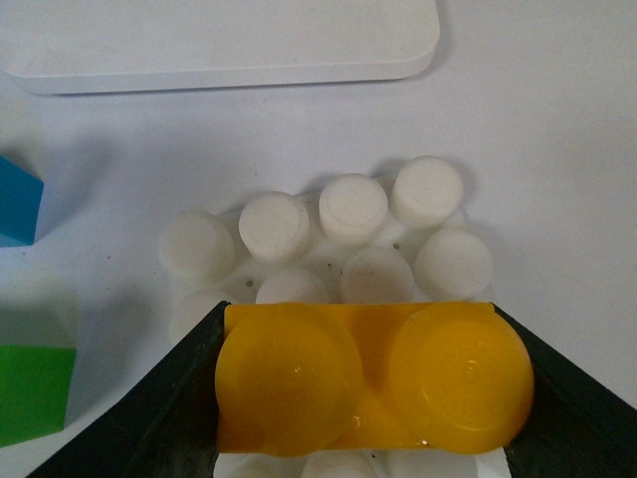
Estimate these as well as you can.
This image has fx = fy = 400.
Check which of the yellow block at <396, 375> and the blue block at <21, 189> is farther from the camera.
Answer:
blue block
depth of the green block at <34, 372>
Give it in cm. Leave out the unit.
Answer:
13.2
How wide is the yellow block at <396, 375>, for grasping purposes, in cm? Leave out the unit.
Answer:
2.8
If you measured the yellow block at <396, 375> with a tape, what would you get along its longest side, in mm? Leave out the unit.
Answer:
57
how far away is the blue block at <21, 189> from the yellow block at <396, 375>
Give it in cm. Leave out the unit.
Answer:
17.4
